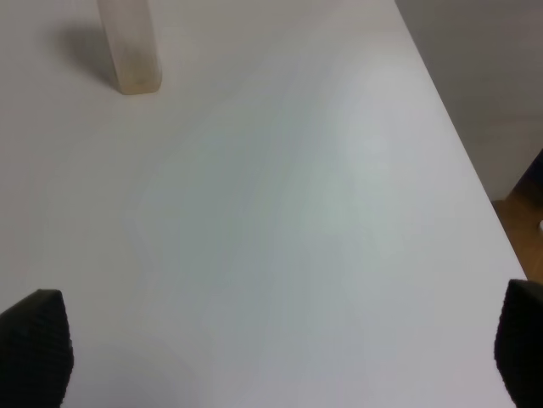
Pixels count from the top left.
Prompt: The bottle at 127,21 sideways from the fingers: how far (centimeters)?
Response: left 11.5 cm

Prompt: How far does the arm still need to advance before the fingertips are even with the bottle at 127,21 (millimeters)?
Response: 374 mm

